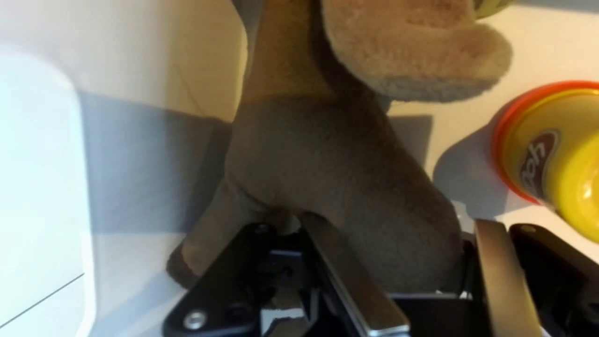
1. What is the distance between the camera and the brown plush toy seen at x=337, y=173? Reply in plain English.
The depth of the brown plush toy seen at x=337, y=173 is 0.114 metres.
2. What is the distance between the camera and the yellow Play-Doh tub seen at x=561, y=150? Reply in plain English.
The depth of the yellow Play-Doh tub seen at x=561, y=150 is 0.107 metres.
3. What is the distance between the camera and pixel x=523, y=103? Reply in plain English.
The depth of pixel x=523, y=103 is 0.136 metres.
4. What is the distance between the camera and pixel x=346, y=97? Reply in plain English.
The depth of pixel x=346, y=97 is 0.114 metres.
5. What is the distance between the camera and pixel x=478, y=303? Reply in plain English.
The depth of pixel x=478, y=303 is 0.084 metres.
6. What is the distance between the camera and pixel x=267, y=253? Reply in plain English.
The depth of pixel x=267, y=253 is 0.110 metres.
